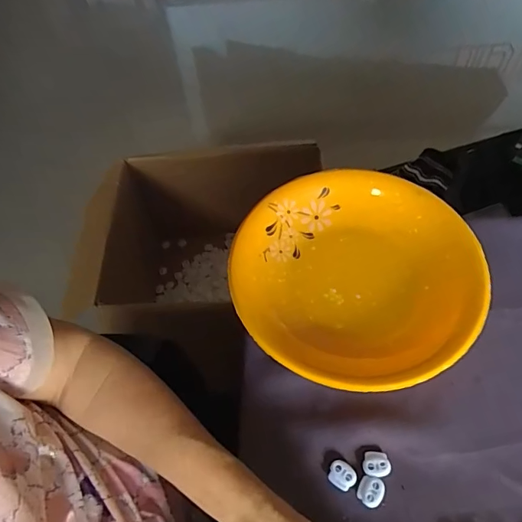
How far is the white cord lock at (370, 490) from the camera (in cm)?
35.3
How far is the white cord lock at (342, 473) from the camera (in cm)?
36.1
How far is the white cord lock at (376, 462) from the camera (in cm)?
36.2
